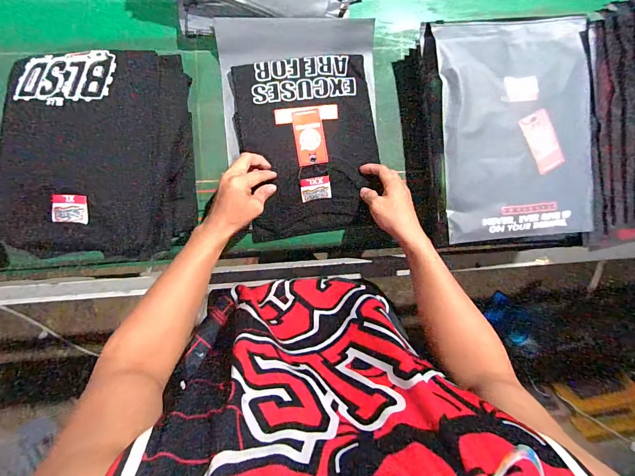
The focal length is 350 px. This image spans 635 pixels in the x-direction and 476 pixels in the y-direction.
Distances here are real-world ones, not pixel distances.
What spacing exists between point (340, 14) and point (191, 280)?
1.590 ft

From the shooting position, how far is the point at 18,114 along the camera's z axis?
1.667 ft

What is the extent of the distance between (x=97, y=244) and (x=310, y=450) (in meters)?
0.483

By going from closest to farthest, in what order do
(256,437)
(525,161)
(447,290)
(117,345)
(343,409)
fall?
1. (256,437)
2. (343,409)
3. (117,345)
4. (447,290)
5. (525,161)

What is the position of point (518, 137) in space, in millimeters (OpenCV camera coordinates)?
(305, -153, 532)

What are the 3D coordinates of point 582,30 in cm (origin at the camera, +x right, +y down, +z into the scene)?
(41.3, -32.4, 54.6)

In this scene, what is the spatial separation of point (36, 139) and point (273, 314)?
0.423 meters

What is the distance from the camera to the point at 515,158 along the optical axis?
0.533 metres

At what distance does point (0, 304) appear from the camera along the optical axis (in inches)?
21.88

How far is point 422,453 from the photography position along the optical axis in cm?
23.8

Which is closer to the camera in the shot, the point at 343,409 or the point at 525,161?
the point at 343,409

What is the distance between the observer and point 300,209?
23.54 inches

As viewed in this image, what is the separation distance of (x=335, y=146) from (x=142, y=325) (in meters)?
0.392

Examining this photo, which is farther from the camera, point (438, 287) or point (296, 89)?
point (296, 89)

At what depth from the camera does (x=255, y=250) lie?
1.956 feet

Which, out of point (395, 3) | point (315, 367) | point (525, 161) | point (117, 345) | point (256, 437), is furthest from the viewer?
point (395, 3)

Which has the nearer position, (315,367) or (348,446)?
(348,446)

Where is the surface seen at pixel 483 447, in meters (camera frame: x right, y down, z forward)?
(0.114, 0.143, 0.239)

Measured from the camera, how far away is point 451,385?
31.6 cm

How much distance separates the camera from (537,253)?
2.152ft

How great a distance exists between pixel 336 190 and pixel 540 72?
0.360m

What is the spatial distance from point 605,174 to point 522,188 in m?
0.142

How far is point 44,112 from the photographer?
50.4 centimetres
